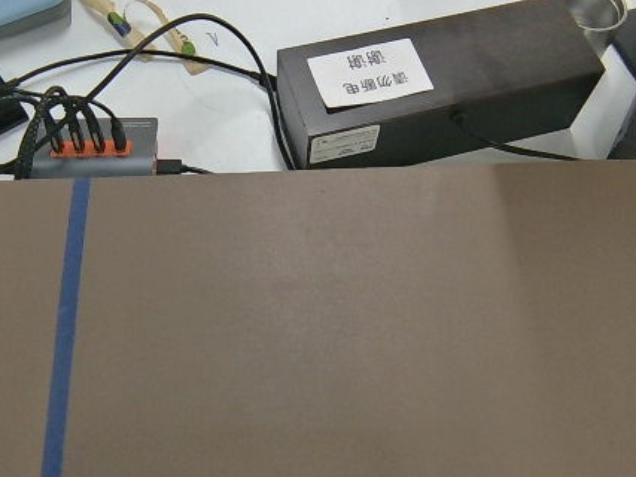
[request] From the viewpoint of this shot, is the black box seen at <437, 79> under 15 inches away?
[reply] no
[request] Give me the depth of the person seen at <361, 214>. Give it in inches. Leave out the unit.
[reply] person not found
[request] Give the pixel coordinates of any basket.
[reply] no basket visible
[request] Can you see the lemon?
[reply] no
